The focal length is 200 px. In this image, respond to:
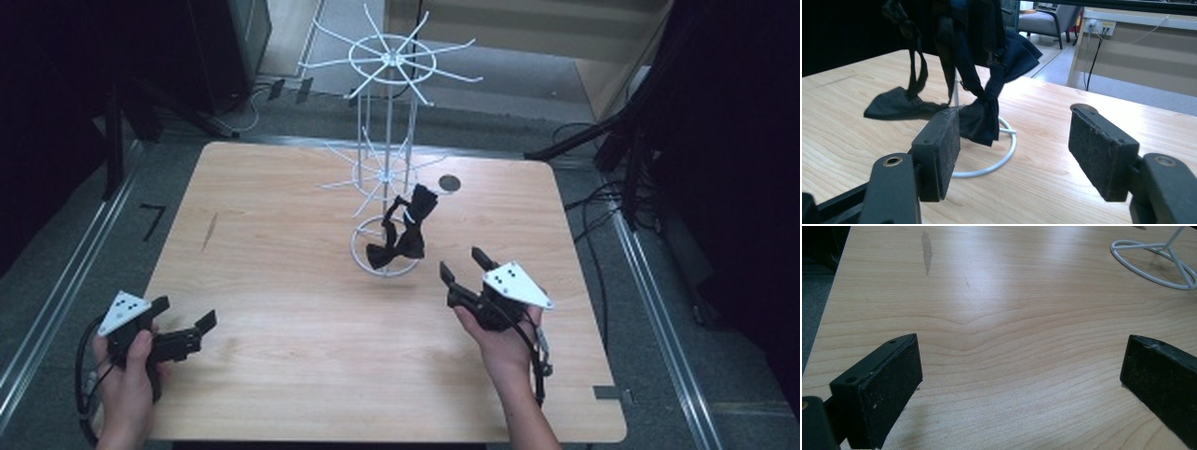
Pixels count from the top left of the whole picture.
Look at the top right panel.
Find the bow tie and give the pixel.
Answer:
(983, 70)

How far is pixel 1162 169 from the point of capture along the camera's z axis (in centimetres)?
6.1

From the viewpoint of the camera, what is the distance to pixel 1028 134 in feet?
0.980

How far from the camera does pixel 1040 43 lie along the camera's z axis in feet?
11.157

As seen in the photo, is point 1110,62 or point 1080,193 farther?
point 1110,62

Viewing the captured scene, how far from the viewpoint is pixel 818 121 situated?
0.303 metres

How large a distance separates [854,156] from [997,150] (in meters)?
0.177

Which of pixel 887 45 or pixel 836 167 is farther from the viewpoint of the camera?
pixel 887 45

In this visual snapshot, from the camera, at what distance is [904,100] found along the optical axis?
18.0 centimetres

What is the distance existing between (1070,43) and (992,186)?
3647mm

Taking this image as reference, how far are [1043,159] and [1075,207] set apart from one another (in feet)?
0.219

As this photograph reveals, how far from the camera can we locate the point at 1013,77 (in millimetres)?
201

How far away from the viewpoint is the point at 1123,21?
3.822 feet

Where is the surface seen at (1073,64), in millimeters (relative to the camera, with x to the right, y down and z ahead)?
(529, -333, 1436)

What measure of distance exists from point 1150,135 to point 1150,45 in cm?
115.9

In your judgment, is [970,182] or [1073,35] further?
[1073,35]

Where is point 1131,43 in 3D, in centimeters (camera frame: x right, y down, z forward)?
(79.2, -40.9, 120.4)

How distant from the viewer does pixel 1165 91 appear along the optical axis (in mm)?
1277
